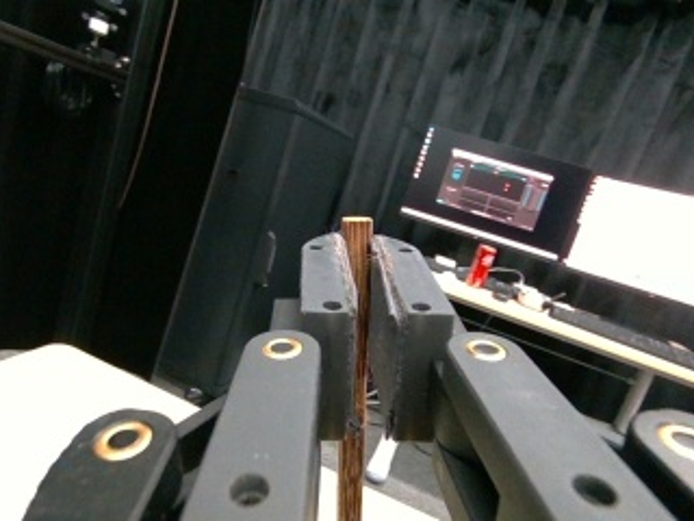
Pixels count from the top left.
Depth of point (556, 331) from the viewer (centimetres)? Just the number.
142

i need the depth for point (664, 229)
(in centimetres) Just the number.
164

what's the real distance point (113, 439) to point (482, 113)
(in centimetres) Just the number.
217

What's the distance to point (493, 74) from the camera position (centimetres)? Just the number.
202

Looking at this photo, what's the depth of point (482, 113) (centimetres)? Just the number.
204

